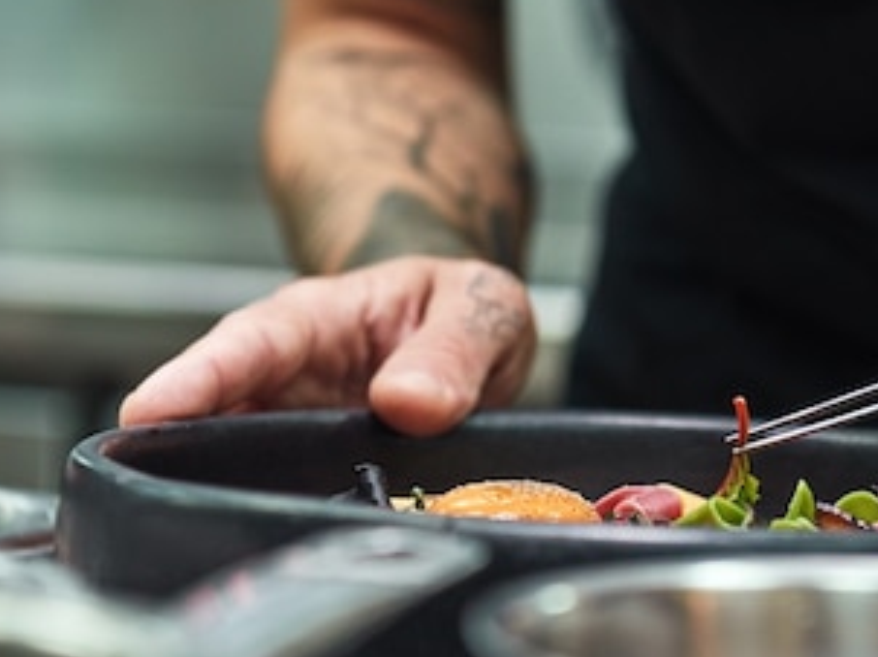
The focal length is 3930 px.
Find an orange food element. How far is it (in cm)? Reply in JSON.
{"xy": [516, 501], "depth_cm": 96.0}
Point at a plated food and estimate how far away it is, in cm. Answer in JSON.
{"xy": [646, 501], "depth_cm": 96.5}
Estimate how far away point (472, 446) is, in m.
1.031
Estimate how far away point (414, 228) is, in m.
1.348
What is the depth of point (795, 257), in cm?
136.2
